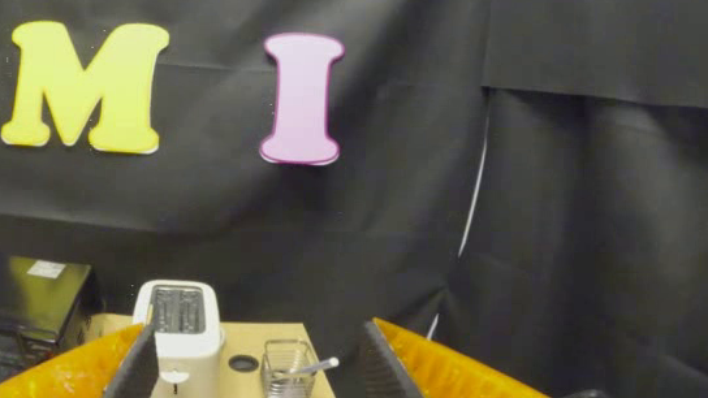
If you measured straight from the point at (163, 52) to the point at (232, 341) with a ruler, what would you get in millimeters? A rough figure will do. Say it as you would aloud.
=> six hundred seventy-four millimetres
What's the distance to the point at (199, 113) from the camera position in millimeters? A rough figure will do. Say it as you would aloud.
=> seven hundred ninety-two millimetres
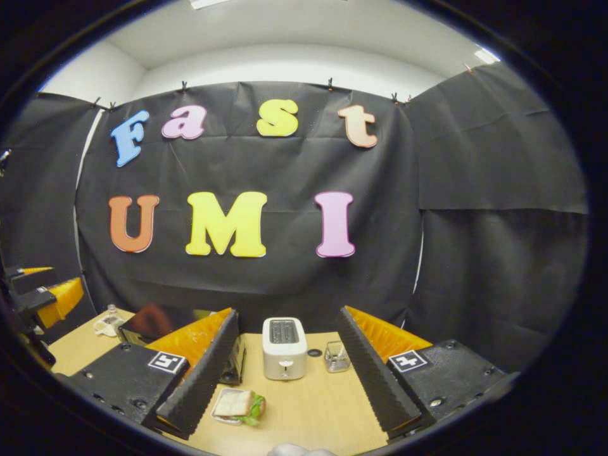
If you measured straight from the point at (128, 126) to the point at (250, 164) with a ruler, what would you get in millimeters? A rough figure will do. Say it as you would aloud.
=> eight hundred twenty-four millimetres
What's the distance to the point at (387, 194) from the camera position in millimeters? A rough figure will do. Say it as you would aloud.
=> nine hundred six millimetres
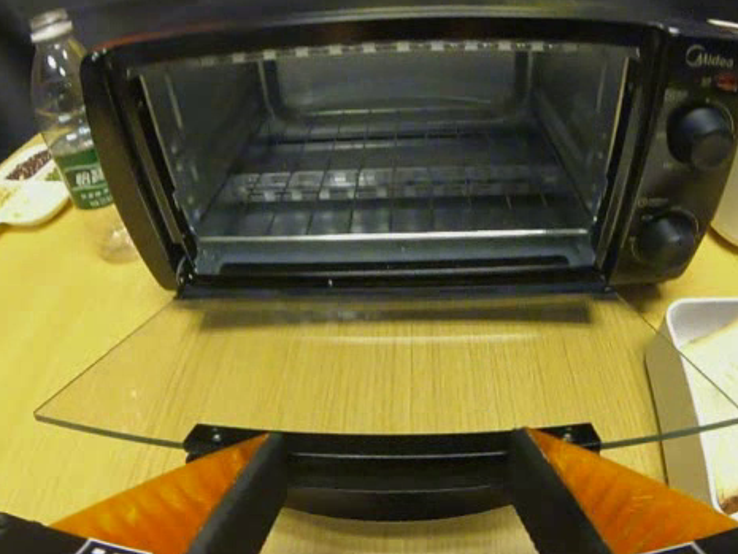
If you measured straight from the point at (570, 519) to the point at (507, 372) with a ruler, what would you get in millimeters? A rough figure will do. Say it as you would aloud.
=> one hundred seventy-one millimetres
What's the distance to the point at (305, 330) from the camera position in millimeters? A rough figure will do. Say it as you would aloud.
=> three hundred four millimetres
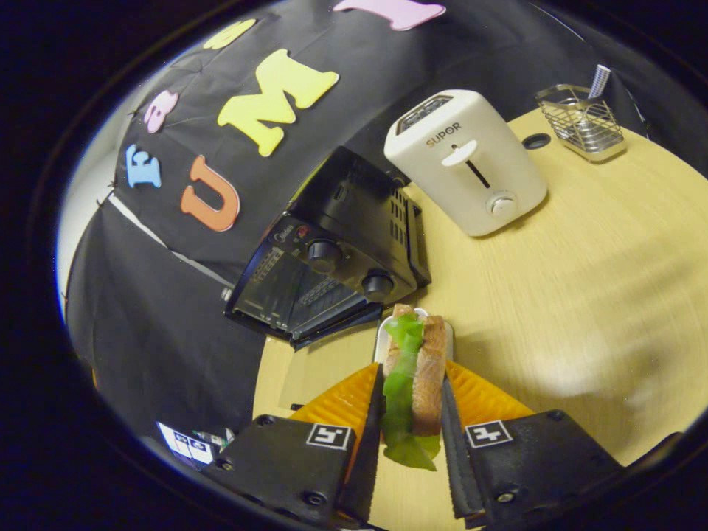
If you measured straight from the point at (422, 108) to the point at (328, 299) with a ruler, what would you get in millimeters? A rough figure will do. Say it as you would aloud.
=> three hundred sixty-eight millimetres
What's the distance to the point at (338, 330) from the camera position in millimeters? A rough figure will do. Say it as you would aloud.
=> three hundred seventy-four millimetres
